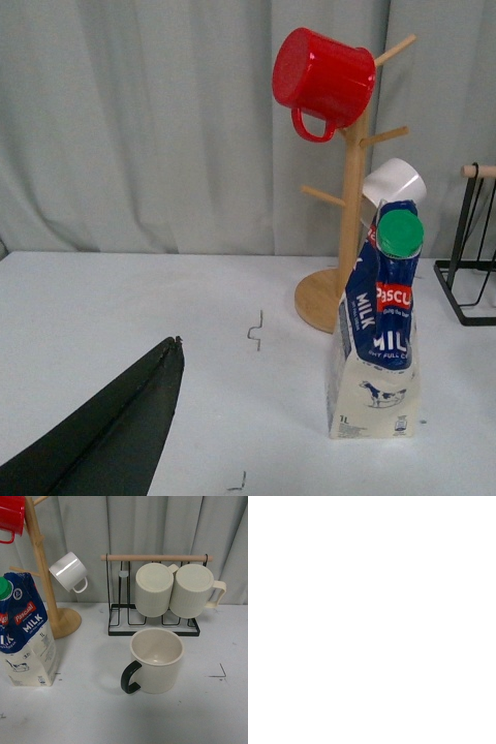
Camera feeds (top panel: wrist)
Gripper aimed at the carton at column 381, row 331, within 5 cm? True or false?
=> False.
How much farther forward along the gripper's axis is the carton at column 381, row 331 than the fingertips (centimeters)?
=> Around 13.8 cm.
